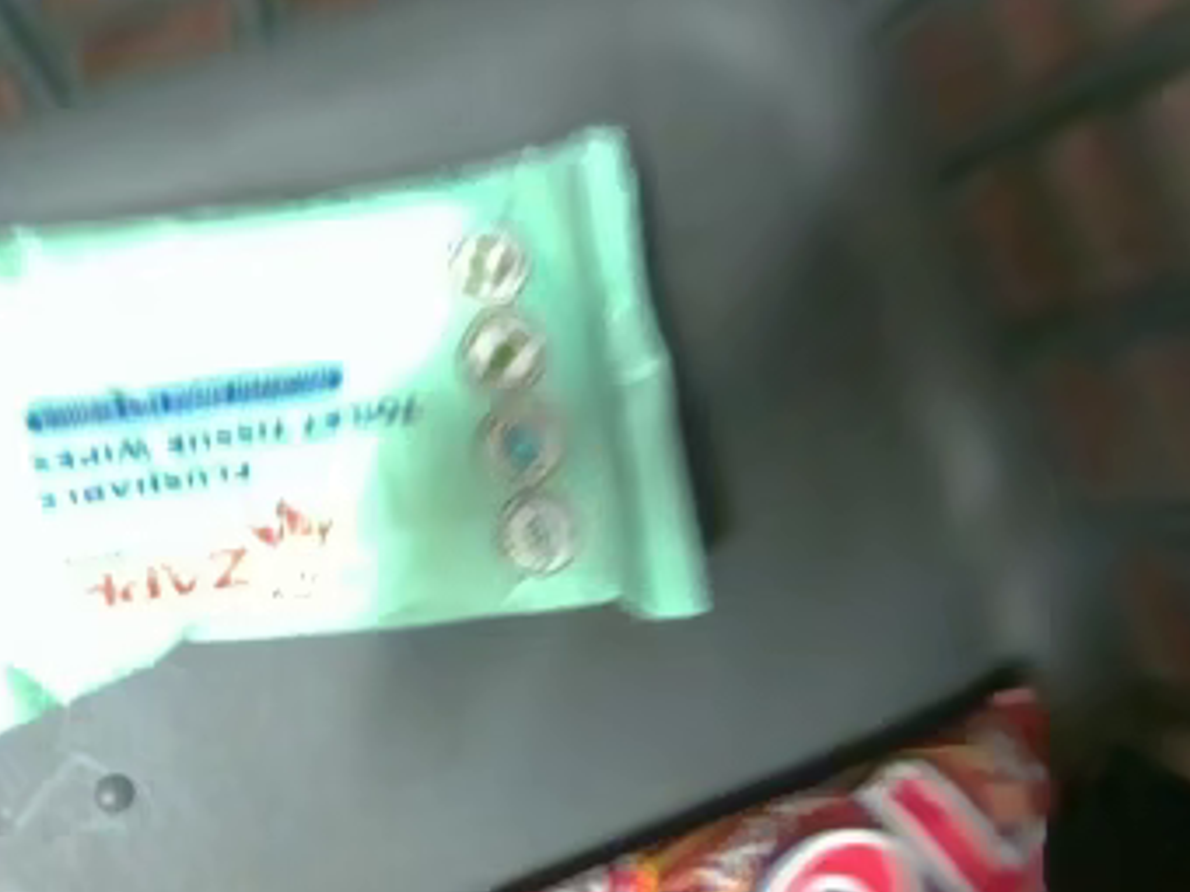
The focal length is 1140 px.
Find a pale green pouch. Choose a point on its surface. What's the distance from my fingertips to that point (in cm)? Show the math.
Where the fingertips would meet: at (486, 804), depth ≈ 9.5 cm
Pale green pouch: at (274, 421), depth ≈ 18.3 cm
Ahead = object depth − fingertip depth = 18.3 − 9.5 = 8.8 cm
Right of the fingertips ≈ -3.5 cm
Down from the fingertips ≈ -3.1 cm
Distance = √(ahead² + right² + down²) = √(8.8² + (-3.5)² + (-3.1)²) = 10.0 cm
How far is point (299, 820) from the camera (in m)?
0.20
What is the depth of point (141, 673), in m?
0.20
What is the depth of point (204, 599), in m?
0.18
